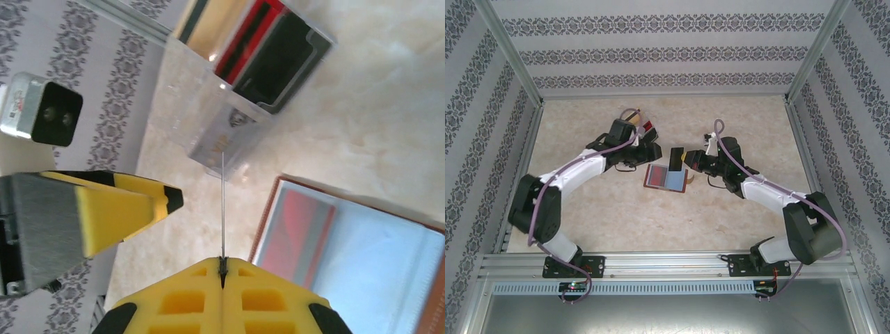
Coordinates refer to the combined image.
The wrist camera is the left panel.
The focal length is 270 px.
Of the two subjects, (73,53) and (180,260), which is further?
(73,53)

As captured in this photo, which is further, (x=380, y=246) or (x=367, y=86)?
(x=367, y=86)

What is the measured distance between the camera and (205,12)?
0.30 meters

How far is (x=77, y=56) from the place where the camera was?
662 mm

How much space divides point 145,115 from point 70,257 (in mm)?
674

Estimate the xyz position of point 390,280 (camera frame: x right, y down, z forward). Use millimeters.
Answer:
(106, 70, 172)

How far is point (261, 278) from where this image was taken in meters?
0.07

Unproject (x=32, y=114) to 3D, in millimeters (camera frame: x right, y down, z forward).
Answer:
(-122, -36, 174)

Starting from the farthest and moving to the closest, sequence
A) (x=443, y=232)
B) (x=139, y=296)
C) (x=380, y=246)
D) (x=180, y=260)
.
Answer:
1. (x=180, y=260)
2. (x=380, y=246)
3. (x=443, y=232)
4. (x=139, y=296)

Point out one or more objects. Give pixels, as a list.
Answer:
- clear plastic box [245,79]

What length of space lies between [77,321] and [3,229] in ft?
2.25

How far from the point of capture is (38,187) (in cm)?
13.2

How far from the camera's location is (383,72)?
21.7 centimetres

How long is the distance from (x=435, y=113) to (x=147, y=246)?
477 mm

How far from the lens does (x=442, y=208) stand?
166mm

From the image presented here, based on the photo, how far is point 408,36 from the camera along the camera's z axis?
0.678ft

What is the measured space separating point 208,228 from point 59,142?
0.715ft

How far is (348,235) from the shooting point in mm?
200
